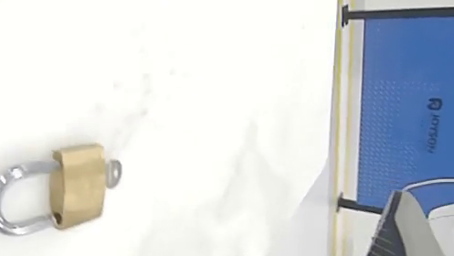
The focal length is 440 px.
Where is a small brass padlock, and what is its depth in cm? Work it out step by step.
Location: (81, 174)
Opposite edges: (46, 162), (69, 227)
Size in pixels = √((69 - 46)² + (227 - 162)²) = 69 px
True size ≈ 3.9 cm
Depth = focal length × true size / size in pixels = 440 × 3.9 / 69 = 24.9 cm
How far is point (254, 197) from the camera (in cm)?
52.4
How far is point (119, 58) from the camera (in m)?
0.274
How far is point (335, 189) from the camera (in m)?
3.847
